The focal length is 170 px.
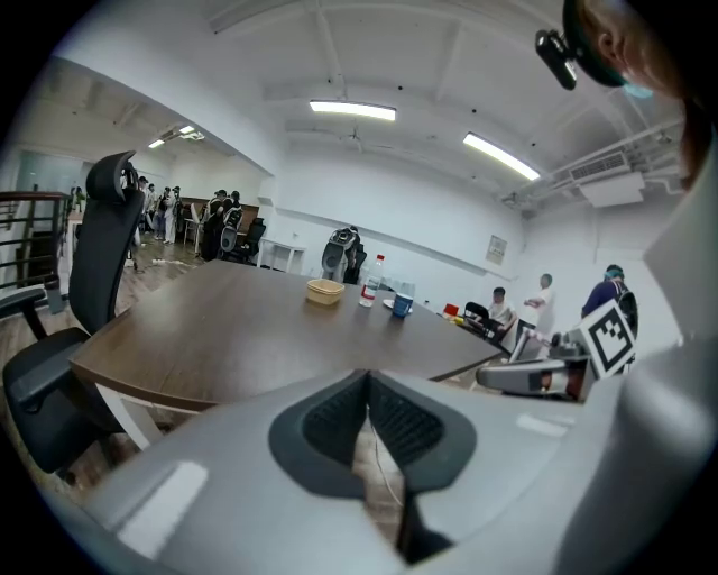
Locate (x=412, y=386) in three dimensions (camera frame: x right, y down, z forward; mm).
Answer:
(27, 54, 81)

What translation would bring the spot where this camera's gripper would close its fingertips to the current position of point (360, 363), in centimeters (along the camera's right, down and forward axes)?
(-1.2, 11.1, 23.4)

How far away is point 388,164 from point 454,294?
320.0 centimetres

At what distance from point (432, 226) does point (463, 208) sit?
867 millimetres

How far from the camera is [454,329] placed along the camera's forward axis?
0.761m

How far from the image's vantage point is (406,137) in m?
2.537

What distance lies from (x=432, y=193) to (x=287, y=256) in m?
3.470

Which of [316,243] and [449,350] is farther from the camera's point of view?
[316,243]

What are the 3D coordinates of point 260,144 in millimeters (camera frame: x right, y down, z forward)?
(-1970, -2765, 2414)

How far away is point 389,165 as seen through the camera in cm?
315.0

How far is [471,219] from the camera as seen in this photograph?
320.3 cm

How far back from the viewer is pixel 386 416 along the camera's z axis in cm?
8.1

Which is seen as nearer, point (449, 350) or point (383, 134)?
point (449, 350)

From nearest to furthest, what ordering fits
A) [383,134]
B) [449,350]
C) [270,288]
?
[449,350], [270,288], [383,134]

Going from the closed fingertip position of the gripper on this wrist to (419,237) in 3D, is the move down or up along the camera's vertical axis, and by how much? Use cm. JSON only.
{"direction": "up", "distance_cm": 107.4}

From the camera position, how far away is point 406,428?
6.6 centimetres

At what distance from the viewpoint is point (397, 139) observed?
2656mm

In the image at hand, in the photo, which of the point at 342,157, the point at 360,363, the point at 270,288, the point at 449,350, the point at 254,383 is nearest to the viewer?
the point at 254,383

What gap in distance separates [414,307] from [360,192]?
3155 mm

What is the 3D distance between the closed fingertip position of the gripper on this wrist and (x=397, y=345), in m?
0.391

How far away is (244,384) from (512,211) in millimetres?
5133

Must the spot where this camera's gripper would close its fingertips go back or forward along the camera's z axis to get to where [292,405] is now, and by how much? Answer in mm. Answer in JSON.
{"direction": "back", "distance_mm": 51}

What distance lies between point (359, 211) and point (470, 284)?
115.44 inches

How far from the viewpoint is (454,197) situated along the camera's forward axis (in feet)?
10.323

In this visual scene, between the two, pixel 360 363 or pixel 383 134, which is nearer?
pixel 360 363

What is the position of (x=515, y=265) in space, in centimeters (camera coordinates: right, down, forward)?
(374.9, -51.4, 330.4)

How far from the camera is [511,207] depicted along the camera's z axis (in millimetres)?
3040
